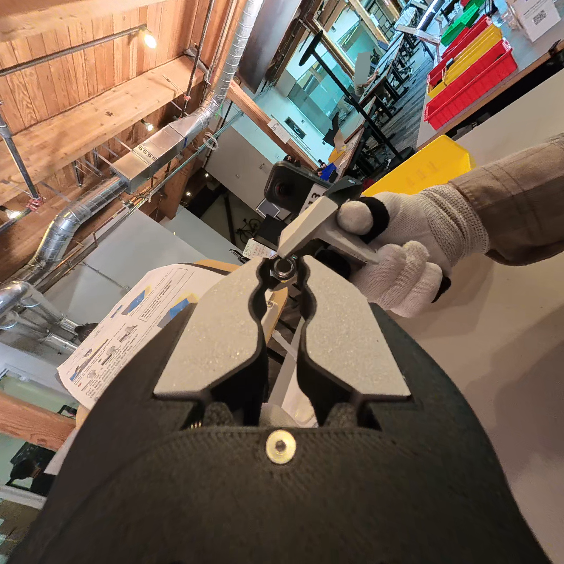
Question: Estimate how far from the lens pixel (66,192) is. Answer in cm. Roughly is fine.
Answer: Approximately 338 centimeters

Question: Camera distance of pixel (229,393)? Answer in cm. Roughly is fine.
Answer: Approximately 7 centimeters

Question: Estimate how far from the lens pixel (462,346) is. Answer in cm. Roughly is fine.
Answer: Approximately 29 centimeters

Question: How far from the camera would you say pixel (75,259) is? Answer in cm. Roughly is fine.
Answer: Approximately 350 centimeters

